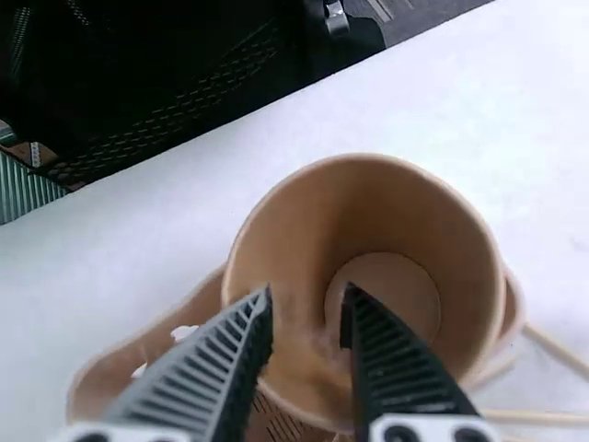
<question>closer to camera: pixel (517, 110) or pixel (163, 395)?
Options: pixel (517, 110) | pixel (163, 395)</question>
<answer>pixel (163, 395)</answer>
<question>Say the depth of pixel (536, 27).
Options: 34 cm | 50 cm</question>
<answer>34 cm</answer>
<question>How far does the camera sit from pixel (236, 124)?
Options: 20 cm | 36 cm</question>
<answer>36 cm</answer>
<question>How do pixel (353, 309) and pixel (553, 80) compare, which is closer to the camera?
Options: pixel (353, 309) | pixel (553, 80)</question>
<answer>pixel (353, 309)</answer>
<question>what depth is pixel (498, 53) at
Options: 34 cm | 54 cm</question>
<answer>34 cm</answer>
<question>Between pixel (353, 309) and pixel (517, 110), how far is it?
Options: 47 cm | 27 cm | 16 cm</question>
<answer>27 cm</answer>
